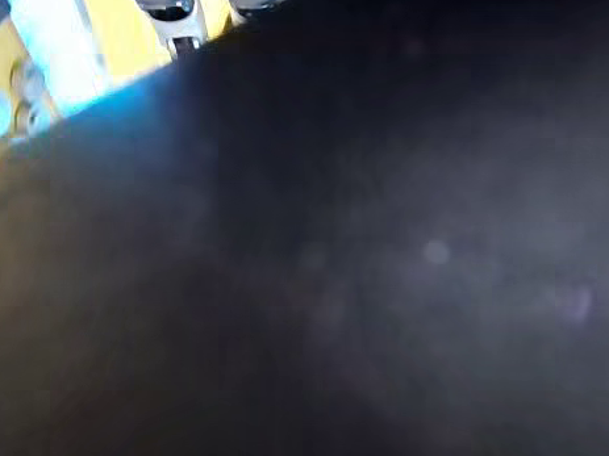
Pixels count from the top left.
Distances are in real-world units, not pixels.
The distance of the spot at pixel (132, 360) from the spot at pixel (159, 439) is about 0.010 meters.
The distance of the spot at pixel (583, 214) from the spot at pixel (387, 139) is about 0.030 meters.
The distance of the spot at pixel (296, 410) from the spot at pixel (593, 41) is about 0.059 meters.
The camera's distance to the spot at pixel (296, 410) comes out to 0.047 meters.
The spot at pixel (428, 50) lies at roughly 0.060 meters from the camera.
